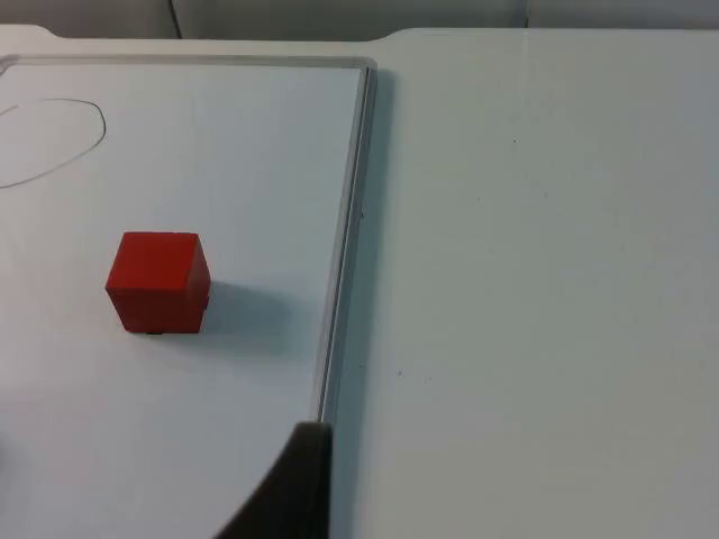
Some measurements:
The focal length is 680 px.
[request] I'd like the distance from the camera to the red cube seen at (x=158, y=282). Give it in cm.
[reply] Its depth is about 43.2 centimeters.
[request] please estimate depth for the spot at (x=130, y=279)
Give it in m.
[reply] 0.434 meters or so.
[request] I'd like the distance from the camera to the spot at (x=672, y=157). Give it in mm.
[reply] It's about 567 millimeters away.
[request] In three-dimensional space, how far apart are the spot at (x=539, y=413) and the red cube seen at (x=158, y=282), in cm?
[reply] Close to 24.9 centimeters.
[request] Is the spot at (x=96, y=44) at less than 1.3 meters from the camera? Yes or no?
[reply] yes
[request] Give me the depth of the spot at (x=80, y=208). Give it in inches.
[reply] Maybe 21.8 inches.
